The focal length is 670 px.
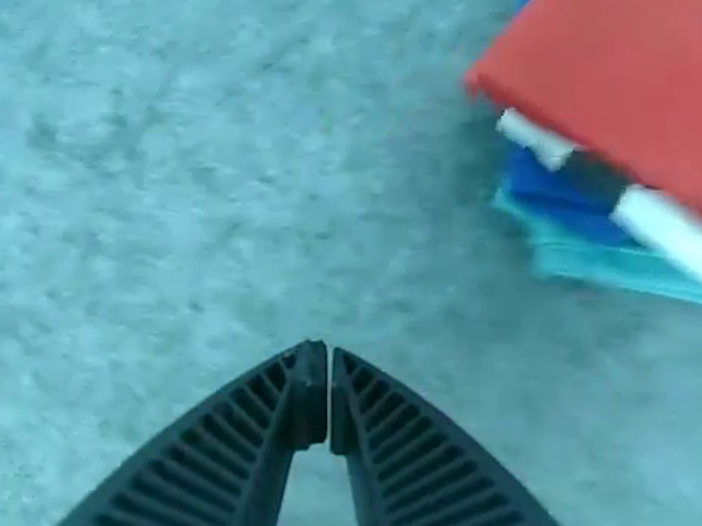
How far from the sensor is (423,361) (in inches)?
10.07

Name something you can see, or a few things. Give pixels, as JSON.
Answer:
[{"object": "red shirt", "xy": [684, 75]}]

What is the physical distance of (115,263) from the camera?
0.257 m

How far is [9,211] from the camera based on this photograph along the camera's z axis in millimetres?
257

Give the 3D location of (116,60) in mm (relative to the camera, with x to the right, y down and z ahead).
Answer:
(-90, -78, 262)

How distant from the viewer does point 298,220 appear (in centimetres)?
25.9

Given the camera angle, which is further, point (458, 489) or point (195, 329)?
point (195, 329)

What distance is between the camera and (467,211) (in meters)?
0.260

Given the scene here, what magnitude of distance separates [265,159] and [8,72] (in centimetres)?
10.3

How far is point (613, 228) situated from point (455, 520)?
165 mm

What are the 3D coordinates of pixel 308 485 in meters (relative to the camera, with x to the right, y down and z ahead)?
(-0.016, 0.083, 0.252)

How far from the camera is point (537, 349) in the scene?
25.7 centimetres

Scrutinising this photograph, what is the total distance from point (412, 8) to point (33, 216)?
0.167m

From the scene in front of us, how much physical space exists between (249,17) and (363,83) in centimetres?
5.2

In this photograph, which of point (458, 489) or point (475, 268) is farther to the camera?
point (475, 268)

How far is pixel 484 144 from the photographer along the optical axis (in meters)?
0.262

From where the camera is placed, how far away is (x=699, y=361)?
258 millimetres
